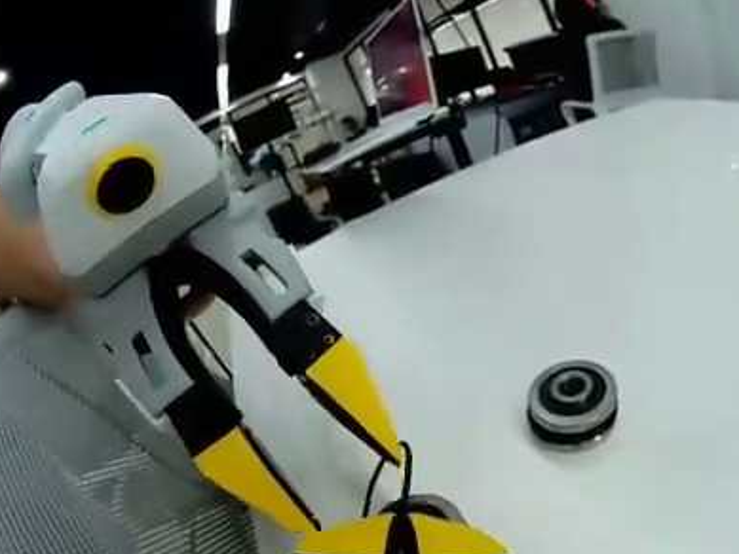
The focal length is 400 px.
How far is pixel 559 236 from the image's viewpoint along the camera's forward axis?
324 mm

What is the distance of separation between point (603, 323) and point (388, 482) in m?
0.152

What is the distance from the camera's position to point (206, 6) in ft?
8.339

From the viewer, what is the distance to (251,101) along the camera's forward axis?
4446mm

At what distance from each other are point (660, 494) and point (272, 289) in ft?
0.566

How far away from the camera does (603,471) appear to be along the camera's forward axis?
0.130m

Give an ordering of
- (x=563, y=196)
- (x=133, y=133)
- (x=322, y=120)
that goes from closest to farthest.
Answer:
(x=133, y=133)
(x=563, y=196)
(x=322, y=120)

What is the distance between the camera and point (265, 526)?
6.99 inches

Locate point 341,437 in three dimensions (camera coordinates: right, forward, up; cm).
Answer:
(-1.8, 21.8, -9.2)

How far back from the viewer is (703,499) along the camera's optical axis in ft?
0.306

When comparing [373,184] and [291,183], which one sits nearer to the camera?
[373,184]

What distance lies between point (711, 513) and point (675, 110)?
2.827 feet

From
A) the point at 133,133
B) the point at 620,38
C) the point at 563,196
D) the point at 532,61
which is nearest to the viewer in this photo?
the point at 133,133

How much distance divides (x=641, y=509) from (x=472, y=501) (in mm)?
72

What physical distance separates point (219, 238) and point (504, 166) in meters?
0.549

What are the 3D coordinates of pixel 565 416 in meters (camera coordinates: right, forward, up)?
(0.081, 0.144, -0.057)

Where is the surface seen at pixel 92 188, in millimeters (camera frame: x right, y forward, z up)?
(-94, 110, 32)

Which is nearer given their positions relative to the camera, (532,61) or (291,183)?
(532,61)

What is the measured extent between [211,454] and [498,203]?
0.418 m

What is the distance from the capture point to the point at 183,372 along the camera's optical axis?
130mm

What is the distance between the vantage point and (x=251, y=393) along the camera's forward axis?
303 mm

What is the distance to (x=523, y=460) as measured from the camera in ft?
0.506

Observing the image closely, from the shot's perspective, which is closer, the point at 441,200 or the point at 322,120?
the point at 441,200
